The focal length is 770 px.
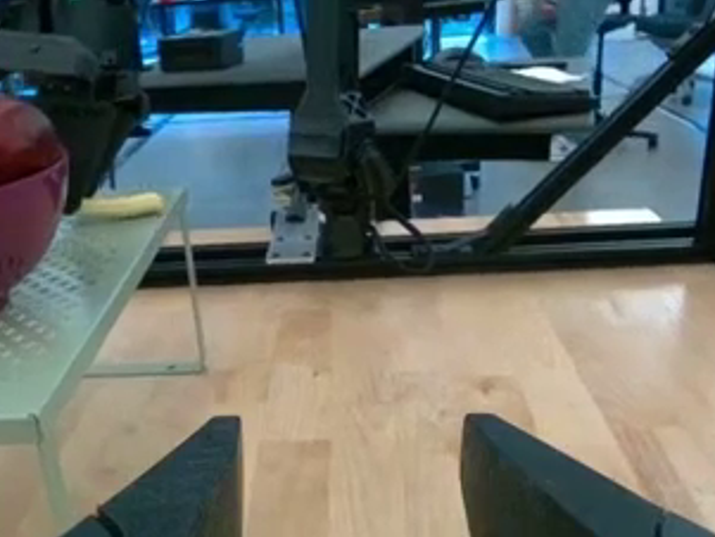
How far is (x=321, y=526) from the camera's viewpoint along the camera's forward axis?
0.444 meters

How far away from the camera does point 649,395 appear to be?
568 millimetres

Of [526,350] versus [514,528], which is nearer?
[514,528]

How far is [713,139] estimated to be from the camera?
764 millimetres

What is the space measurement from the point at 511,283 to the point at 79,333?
0.499 metres

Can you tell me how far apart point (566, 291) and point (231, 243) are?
35.4 cm

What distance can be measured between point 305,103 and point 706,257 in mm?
423

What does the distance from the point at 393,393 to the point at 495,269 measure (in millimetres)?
258

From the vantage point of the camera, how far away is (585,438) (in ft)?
1.711

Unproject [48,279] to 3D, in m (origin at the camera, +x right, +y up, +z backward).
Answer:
(-0.173, -0.006, -0.414)

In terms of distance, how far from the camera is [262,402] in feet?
1.885

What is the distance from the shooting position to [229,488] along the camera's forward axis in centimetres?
8.6

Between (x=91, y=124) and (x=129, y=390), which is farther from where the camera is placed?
(x=129, y=390)

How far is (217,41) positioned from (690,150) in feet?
9.291

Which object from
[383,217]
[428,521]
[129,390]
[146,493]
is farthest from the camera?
[383,217]

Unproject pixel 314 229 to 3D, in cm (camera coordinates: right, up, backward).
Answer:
(-4.9, 4.3, -85.3)

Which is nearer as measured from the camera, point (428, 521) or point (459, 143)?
point (428, 521)

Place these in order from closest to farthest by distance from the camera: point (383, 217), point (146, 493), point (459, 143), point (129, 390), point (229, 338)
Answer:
1. point (146, 493)
2. point (129, 390)
3. point (229, 338)
4. point (383, 217)
5. point (459, 143)

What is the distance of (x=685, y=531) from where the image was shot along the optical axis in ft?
0.240

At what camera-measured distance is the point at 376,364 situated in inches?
24.58

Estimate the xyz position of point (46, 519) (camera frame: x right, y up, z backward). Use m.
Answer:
(-0.192, -0.155, -0.450)

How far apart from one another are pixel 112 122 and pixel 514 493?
0.454 meters

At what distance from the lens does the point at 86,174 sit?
1.612 feet
